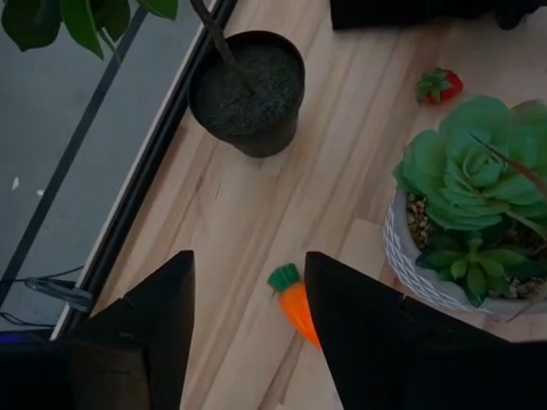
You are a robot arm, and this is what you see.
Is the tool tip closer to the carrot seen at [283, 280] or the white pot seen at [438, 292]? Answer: the white pot
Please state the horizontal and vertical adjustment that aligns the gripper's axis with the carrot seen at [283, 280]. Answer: 2.1 inches right, then 5.4 inches down
